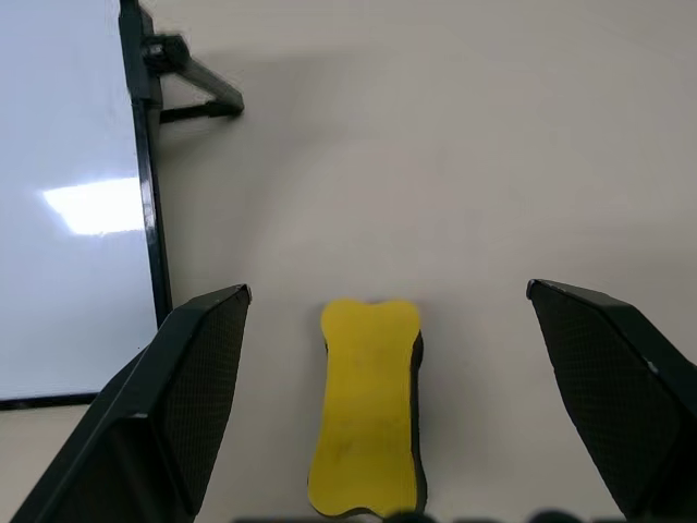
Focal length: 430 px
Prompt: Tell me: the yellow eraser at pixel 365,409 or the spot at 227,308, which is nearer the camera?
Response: spot at 227,308

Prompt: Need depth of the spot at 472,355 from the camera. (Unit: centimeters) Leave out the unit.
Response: 16.7

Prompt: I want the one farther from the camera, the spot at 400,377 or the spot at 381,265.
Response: spot at 381,265

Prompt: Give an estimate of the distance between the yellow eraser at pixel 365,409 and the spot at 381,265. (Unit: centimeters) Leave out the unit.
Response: 6.4

